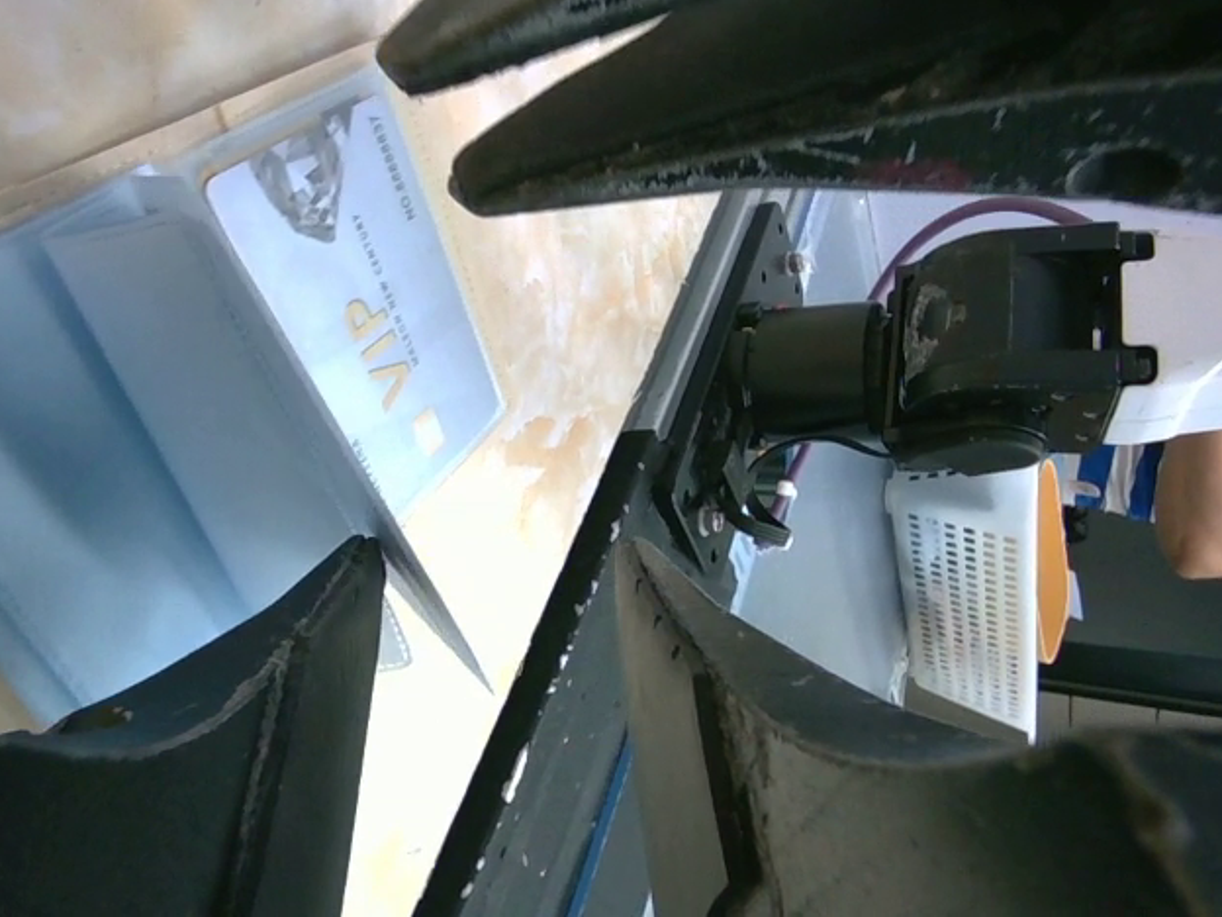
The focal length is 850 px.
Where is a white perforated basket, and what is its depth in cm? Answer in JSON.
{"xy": [962, 516], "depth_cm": 65.1}
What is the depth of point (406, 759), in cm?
21.9
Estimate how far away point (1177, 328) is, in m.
0.285
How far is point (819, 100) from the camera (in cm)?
9.5
